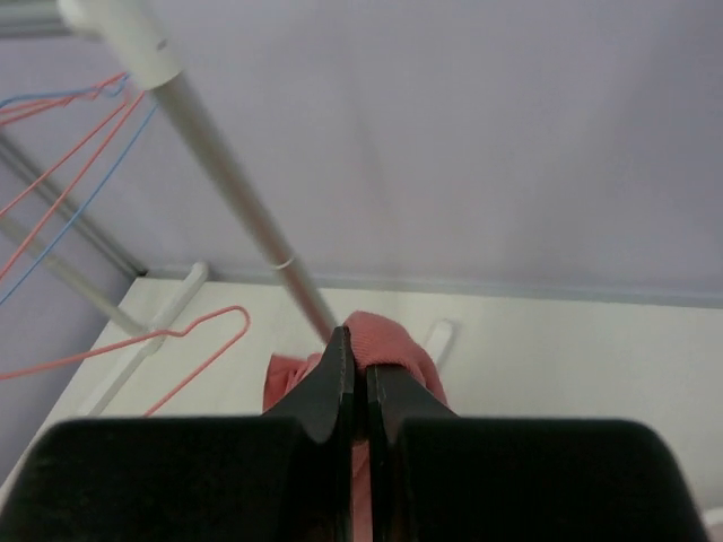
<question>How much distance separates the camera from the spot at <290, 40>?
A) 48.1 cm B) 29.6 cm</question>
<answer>A</answer>
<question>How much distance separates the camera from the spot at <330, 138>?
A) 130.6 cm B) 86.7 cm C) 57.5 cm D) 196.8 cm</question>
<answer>C</answer>
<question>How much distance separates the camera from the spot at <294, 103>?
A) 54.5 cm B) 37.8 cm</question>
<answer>A</answer>
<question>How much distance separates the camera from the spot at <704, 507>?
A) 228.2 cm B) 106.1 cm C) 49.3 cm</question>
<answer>C</answer>
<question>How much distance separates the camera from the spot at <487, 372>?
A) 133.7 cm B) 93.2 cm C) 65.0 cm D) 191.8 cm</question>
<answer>C</answer>
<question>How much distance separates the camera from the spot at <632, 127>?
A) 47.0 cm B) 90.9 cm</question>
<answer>A</answer>
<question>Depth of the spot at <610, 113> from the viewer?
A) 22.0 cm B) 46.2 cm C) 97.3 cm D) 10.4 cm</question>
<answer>B</answer>
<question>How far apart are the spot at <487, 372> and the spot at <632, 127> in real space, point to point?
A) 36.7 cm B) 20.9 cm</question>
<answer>A</answer>
